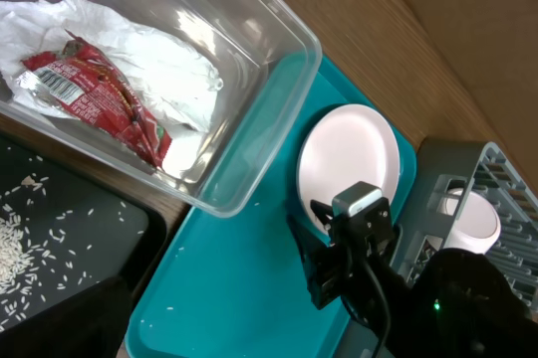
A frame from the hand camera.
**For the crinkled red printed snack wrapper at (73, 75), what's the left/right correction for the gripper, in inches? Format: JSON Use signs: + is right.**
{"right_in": -6.3}

